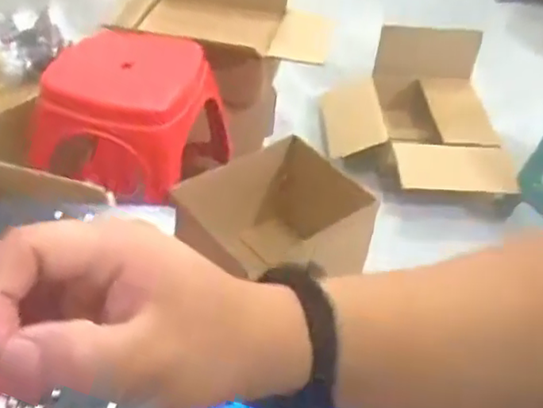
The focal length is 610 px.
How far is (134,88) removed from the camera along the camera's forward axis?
3.820 ft

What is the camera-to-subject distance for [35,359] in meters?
0.202

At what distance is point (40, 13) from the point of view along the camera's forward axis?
1.262 meters

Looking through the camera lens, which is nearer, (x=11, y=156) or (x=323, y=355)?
(x=323, y=355)

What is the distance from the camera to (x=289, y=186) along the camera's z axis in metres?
1.298

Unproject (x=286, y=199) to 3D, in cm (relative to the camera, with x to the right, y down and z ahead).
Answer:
(3.2, -1.1, 132.2)

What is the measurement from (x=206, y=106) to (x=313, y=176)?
27.1 centimetres

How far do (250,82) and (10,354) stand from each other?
1121mm

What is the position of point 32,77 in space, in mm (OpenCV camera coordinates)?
(-462, -244, 1159)

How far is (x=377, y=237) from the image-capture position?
1484 mm

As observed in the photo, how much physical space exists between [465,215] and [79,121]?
3.061 ft

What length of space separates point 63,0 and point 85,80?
0.270 metres

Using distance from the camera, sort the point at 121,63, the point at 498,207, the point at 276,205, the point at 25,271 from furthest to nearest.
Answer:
the point at 498,207
the point at 276,205
the point at 121,63
the point at 25,271

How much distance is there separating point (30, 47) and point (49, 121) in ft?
0.756

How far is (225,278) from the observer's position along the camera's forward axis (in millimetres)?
263

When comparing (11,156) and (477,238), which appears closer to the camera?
(11,156)

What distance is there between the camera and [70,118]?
106.6 cm

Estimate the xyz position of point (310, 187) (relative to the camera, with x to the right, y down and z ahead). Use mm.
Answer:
(82, -36, 1307)

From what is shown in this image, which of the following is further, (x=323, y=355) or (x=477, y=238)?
(x=477, y=238)

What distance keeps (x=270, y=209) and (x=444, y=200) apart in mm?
425

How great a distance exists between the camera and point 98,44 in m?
1.080

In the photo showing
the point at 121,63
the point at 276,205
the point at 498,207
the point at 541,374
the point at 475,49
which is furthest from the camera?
the point at 475,49

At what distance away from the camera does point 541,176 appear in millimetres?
1545
